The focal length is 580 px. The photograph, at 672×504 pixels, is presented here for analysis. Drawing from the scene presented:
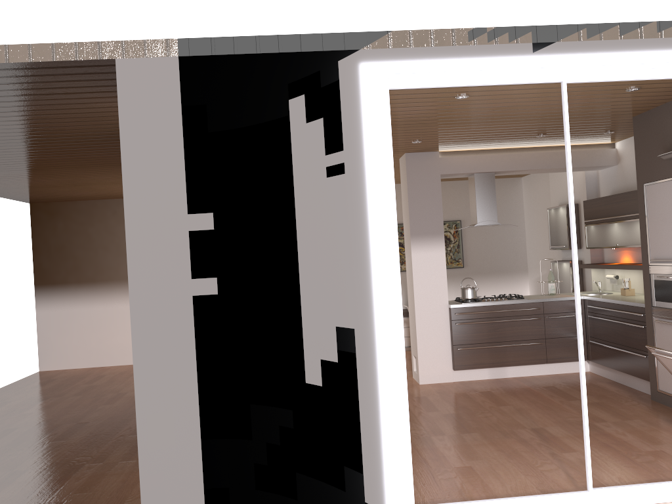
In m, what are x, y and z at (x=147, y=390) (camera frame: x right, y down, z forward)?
(-1.03, 0.76, 3.19)

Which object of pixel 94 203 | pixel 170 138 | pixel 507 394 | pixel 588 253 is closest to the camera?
pixel 170 138

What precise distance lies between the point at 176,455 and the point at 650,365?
4.51m

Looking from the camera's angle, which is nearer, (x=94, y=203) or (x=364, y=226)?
(x=364, y=226)

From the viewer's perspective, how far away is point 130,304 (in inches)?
125

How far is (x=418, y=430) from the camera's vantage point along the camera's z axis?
5018mm

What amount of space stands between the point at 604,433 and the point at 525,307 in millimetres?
2271

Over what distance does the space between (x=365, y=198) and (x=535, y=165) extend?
4282 mm

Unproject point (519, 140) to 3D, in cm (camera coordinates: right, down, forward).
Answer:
(203, -123, 644)

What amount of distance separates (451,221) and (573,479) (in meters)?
6.33

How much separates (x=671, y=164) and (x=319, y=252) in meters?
3.56

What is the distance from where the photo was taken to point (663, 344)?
532cm

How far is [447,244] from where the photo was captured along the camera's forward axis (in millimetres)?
9773

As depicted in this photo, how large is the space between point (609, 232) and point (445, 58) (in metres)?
4.25

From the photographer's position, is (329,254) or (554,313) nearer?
(329,254)

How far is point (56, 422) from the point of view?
603 cm

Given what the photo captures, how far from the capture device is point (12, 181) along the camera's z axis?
279 inches

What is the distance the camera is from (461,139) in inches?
242

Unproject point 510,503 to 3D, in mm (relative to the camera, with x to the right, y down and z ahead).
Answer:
(1003, 1440, 3338)

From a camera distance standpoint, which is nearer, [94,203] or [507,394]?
[507,394]

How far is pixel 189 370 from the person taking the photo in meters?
3.20

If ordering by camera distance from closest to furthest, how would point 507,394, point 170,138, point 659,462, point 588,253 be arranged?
1. point 170,138
2. point 659,462
3. point 507,394
4. point 588,253

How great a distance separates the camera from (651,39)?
3397mm
